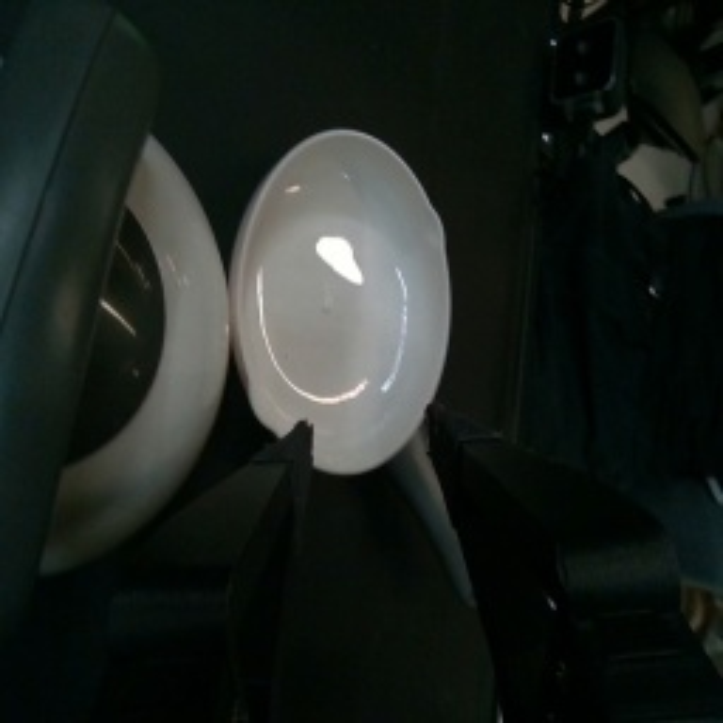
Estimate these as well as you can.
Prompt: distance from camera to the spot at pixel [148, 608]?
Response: 69 mm.

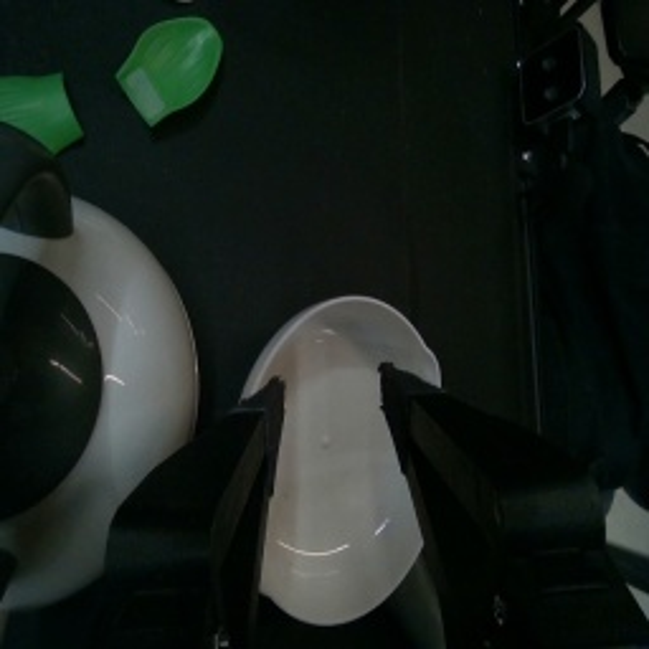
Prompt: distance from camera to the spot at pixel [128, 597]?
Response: 68 mm.

